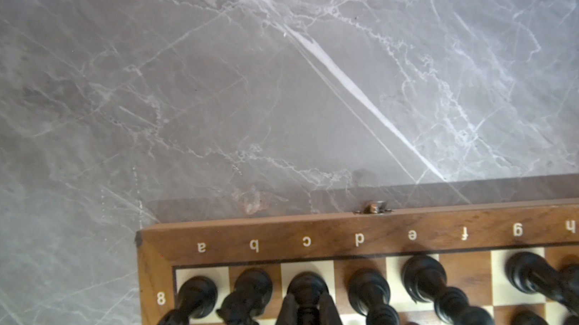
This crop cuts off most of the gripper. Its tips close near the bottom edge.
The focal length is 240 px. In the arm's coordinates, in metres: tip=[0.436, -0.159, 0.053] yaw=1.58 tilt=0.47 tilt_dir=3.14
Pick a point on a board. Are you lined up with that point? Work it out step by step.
Board: at (577, 230)
Going straight down, the gripper lands at: (306, 297)
Offset right in the picture ≈ 0.131 m
Offset up in the picture ≈ 0.024 m
Picture right, in the arm's axes = (cos(yaw), sin(yaw)) = (cos(1.58), sin(1.58)) = (-0.009, 1.000)
Picture up, in the arm's axes = (-sin(yaw), cos(yaw)) = (-1.000, -0.009)
Move = offset right × picture right + offset up × picture up = 0.131 × (-0.009, 1.000) + 0.024 × (-1.000, -0.009) = (-0.025, 0.131) m
New position = tip + move = (0.436, -0.159) + (-0.025, 0.131) = (0.411, -0.028) m
Length of the move = √((-0.025)² + 0.131²) = 0.133 m
Lined up (within 0.02 m)? 0.133 ≥ 0.02, so no
